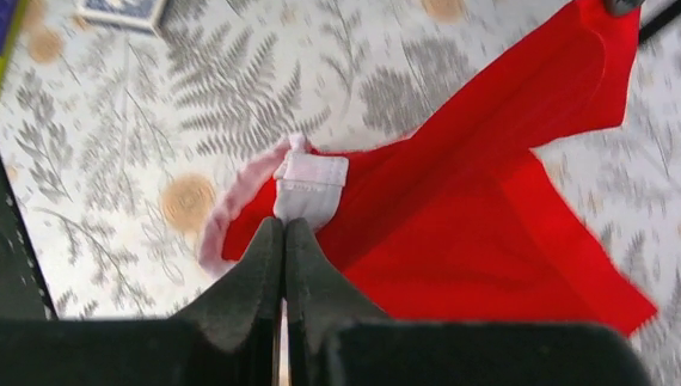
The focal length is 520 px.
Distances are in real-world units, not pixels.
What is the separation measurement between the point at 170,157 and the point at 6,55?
0.158 meters

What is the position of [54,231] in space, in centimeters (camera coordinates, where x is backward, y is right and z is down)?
(-35.0, -20.4, 2.8)

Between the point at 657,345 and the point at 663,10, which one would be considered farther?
the point at 663,10

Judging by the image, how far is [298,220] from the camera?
0.139 m

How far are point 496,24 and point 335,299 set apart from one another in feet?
1.152

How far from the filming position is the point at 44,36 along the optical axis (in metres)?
0.380

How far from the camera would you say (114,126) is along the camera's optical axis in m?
0.367

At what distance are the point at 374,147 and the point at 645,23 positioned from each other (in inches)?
8.54

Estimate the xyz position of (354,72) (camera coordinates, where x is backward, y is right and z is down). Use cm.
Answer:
(-37.8, 0.9, -8.9)

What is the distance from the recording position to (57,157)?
0.361 m

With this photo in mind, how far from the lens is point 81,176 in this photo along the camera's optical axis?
35.9 cm

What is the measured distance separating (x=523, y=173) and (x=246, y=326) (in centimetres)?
32.1

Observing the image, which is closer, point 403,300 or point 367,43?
point 403,300

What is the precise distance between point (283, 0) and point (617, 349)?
393 millimetres

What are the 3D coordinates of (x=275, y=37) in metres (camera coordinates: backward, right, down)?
(-0.382, -0.050, -0.118)

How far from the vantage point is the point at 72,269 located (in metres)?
0.346

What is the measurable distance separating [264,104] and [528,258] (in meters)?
0.208

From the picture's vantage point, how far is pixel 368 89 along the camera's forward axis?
37.6cm

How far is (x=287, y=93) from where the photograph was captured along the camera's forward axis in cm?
37.4

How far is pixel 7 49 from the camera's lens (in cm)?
36.9
